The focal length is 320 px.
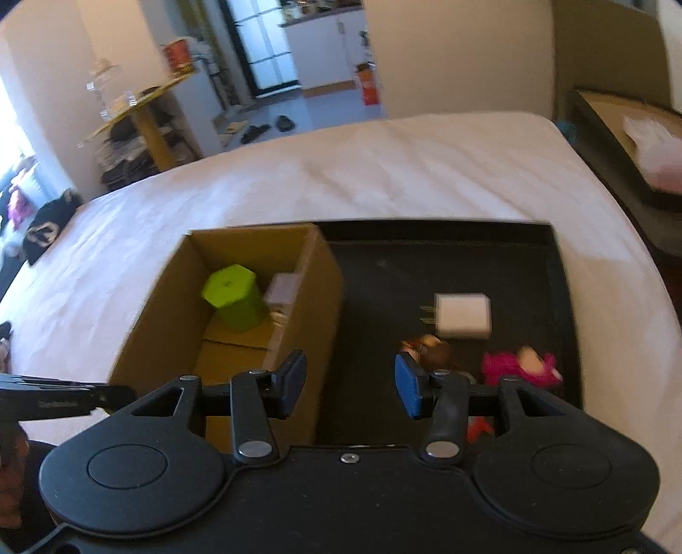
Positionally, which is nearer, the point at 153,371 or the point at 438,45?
the point at 153,371

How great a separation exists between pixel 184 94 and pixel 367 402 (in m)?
2.049

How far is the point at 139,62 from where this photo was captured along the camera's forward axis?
48.09 inches

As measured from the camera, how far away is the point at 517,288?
0.970 ft

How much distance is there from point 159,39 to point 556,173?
2037 millimetres

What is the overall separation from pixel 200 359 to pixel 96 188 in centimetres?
176.3

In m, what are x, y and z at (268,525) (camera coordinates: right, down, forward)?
(-0.013, 0.038, 0.037)

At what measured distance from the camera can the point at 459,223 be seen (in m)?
0.331

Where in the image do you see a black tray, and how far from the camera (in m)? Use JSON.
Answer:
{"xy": [567, 298], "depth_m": 0.246}

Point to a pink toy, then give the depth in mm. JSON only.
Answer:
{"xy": [522, 366], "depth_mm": 219}

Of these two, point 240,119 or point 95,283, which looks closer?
point 95,283

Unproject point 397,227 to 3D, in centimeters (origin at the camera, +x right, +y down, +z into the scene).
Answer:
(5.4, -6.0, 35.7)

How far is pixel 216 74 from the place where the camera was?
8.461 feet

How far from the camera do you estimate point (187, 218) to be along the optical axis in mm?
565

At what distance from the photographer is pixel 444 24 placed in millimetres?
1085

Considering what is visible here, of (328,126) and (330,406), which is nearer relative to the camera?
(330,406)

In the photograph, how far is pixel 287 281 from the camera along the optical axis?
0.981 ft

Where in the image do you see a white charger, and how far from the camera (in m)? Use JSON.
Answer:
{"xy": [463, 315], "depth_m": 0.271}

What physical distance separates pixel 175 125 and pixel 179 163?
245 mm

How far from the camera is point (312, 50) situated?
2226 mm
